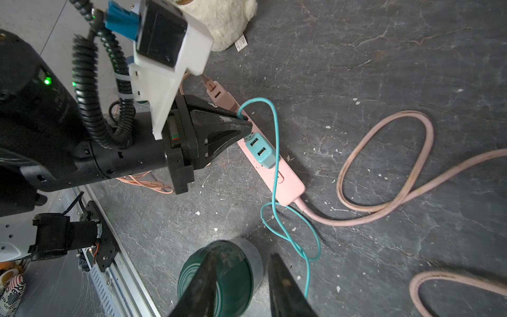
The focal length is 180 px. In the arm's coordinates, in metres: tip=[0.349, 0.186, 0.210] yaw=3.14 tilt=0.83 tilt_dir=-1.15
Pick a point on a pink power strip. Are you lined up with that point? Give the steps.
Pink power strip: pixel (291, 188)
Where the gripper would land if lowered vertically: (299, 229)
Error right in the picture ≈ -0.003 m
Error up in the picture ≈ 0.055 m
Picture right, in the arm's axes = (cos(yaw), sin(yaw)) = (cos(3.14), sin(3.14)) = (-1.000, 0.002)
Picture up, in the arm's axes = (-sin(yaw), cos(yaw)) = (-0.002, -1.000)
Move = error right × picture right + error up × picture up = -0.003 × (-1.000, 0.002) + 0.055 × (-0.002, -1.000) = (0.003, -0.055) m
New position = tip + move = (0.349, 0.186) + (0.003, -0.055) = (0.352, 0.131) m
Distance to move = √(0.003² + (-0.055)²) = 0.055 m
Lined up (within 0.02 m)? 0.055 ≥ 0.02, so no
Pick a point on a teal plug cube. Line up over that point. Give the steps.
Teal plug cube: pixel (259, 147)
Where the gripper would land if lowered vertically: (299, 229)
Error right in the picture ≈ -0.034 m
Error up in the picture ≈ 0.104 m
Picture right, in the arm's axes = (cos(yaw), sin(yaw)) = (cos(3.14), sin(3.14)) = (-1.000, 0.002)
Picture up, in the arm's axes = (-sin(yaw), cos(yaw)) = (-0.002, -1.000)
Move = error right × picture right + error up × picture up = -0.034 × (-1.000, 0.002) + 0.104 × (-0.002, -1.000) = (0.034, -0.104) m
New position = tip + move = (0.349, 0.186) + (0.034, -0.104) = (0.383, 0.082) m
Distance to move = √(0.034² + (-0.104)²) = 0.109 m
Already lined up (within 0.02 m)? 0.109 ≥ 0.02, so no
